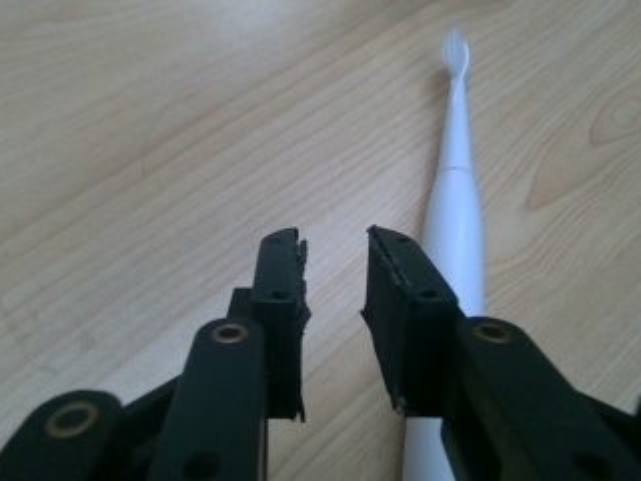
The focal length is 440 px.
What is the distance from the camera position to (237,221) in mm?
187

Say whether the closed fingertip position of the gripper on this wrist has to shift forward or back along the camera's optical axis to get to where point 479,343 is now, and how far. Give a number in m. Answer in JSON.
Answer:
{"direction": "back", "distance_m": 0.042}

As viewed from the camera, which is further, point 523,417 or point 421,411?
point 421,411

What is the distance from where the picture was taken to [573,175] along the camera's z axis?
216 millimetres

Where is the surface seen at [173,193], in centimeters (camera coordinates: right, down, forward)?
(-6.6, -2.1, 18.9)

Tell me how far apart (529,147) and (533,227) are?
44 millimetres

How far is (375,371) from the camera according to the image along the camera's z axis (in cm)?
16.9

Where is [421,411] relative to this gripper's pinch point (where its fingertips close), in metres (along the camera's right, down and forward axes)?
(0.018, 0.025, -0.030)

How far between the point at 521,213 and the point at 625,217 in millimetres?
49

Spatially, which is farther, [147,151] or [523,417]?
[147,151]

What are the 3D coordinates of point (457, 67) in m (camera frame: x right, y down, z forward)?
(0.066, -0.085, 0.217)

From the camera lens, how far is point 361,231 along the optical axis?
19.2cm

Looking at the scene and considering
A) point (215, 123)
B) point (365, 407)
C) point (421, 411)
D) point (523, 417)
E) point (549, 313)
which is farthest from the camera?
point (215, 123)

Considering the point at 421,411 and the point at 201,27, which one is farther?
the point at 201,27

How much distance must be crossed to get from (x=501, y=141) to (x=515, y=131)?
1.1 cm

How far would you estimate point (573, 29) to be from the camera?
0.26 m

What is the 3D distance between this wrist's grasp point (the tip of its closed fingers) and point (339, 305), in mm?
67

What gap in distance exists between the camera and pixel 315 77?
22.4 centimetres

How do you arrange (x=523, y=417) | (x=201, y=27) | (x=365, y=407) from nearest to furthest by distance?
(x=523, y=417) → (x=365, y=407) → (x=201, y=27)

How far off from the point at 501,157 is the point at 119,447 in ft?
0.68

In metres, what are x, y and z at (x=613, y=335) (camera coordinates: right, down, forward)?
(0.119, 0.039, 0.185)

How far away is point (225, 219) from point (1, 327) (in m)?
0.10

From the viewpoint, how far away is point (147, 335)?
0.16 meters

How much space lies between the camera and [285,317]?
0.08 meters

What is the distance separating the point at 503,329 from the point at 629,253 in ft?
0.54

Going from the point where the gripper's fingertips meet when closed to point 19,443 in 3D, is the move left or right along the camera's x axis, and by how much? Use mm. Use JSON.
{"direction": "left", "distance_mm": 39}

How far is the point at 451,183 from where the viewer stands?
0.18 meters
